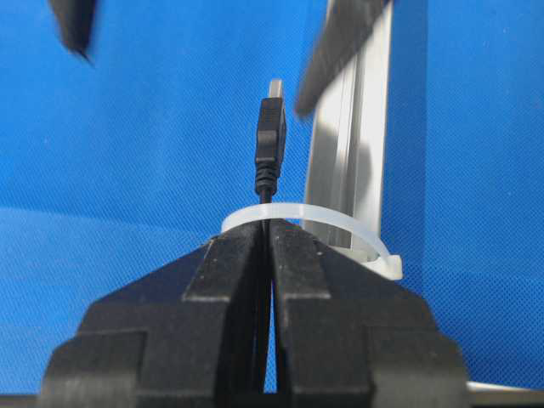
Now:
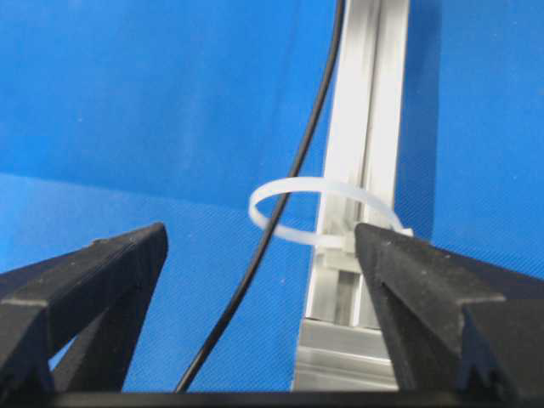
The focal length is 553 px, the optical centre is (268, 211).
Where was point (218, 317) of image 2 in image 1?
hidden
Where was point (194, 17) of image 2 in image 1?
[167, 29]
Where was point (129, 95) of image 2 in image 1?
[98, 113]
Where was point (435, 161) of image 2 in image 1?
[424, 177]
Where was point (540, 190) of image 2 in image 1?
[536, 207]
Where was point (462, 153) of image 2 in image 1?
[453, 169]
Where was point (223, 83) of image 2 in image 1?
[197, 99]
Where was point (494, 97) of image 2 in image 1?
[485, 108]
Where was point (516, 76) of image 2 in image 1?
[507, 86]
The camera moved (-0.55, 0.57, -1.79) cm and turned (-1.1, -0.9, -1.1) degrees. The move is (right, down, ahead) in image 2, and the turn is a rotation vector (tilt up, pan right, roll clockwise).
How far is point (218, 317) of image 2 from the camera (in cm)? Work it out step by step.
Same point in image 1: hidden, so can't triangulate
Estimated depth ~ 23.7 cm
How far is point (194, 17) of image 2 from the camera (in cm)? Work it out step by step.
Same point in image 1: (167, 29)
Lens distortion: small
Without the rotation = (167, 29) rotated by (1.1, 0.9, 1.1) degrees = (179, 16)
Shift in x = 179 - 194 = -15 px
Pixels from centre = 179 - 268 = -89 px
Depth = (focal length * move right - pixels from centre * move ahead) / shift = (553 * (-0.55) - (-89) * (-1.79)) / (-15) = (-304.15 - 159.31) / (-15) = -463.46 / (-15) = 30.9 cm
